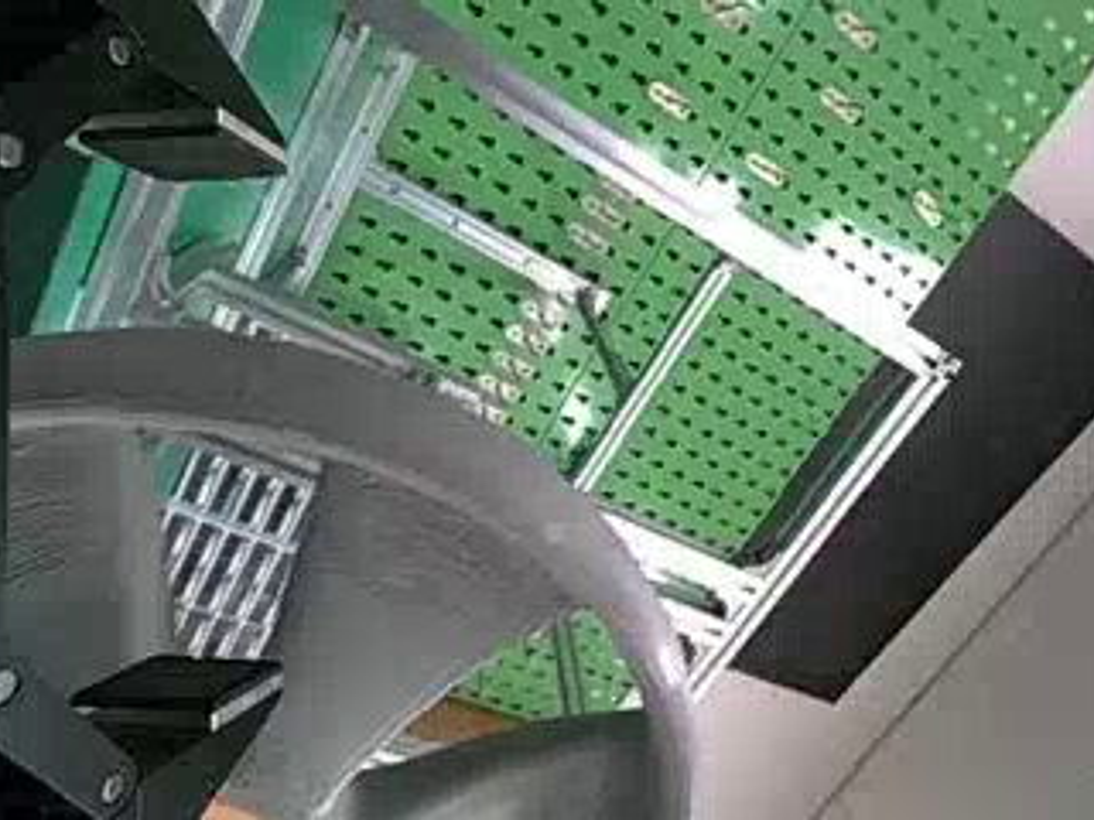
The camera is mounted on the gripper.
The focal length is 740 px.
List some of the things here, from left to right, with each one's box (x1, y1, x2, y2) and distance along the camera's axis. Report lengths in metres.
- aluminum profile frame: [75, 0, 957, 697], 0.339 m
- white plastic grate: [164, 448, 315, 656], 1.136 m
- green perforated metal panel: [308, 195, 595, 441], 1.187 m
- green perforated metal panel: [379, 68, 673, 294], 1.116 m
- green perforated metal panel: [427, 0, 807, 174], 1.143 m
- green perforated metal panel: [455, 636, 564, 721], 1.594 m
- green perforated metal panel: [598, 277, 879, 557], 1.418 m

